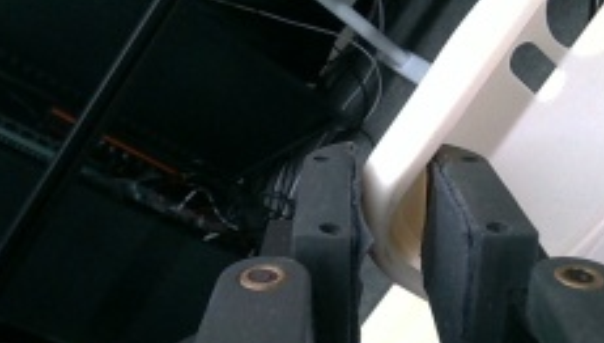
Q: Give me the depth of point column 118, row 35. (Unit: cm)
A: 147.3 centimetres
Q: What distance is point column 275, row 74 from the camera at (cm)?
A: 155.7 centimetres
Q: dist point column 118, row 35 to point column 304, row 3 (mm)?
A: 552 millimetres
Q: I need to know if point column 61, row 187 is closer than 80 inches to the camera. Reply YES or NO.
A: YES
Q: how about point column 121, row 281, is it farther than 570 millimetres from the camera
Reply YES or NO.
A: YES
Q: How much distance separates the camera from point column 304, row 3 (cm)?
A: 172.7 centimetres
